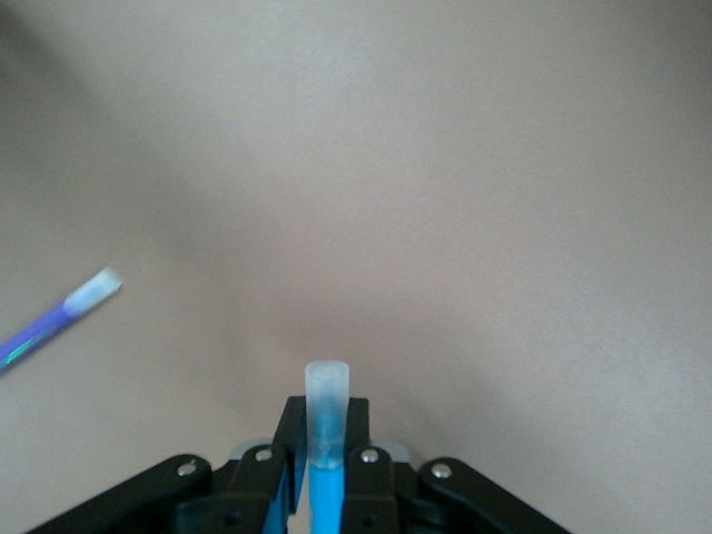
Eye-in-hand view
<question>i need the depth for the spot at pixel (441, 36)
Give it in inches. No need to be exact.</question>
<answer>11 inches</answer>
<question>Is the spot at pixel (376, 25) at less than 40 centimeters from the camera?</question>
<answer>yes</answer>
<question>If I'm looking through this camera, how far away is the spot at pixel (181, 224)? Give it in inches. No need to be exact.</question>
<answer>12 inches</answer>
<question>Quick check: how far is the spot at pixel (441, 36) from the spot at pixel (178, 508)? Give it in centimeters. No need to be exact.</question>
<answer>28 centimeters</answer>
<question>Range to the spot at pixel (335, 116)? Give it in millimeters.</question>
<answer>282 millimeters</answer>
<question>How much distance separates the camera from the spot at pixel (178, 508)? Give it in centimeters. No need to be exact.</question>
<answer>10 centimeters</answer>
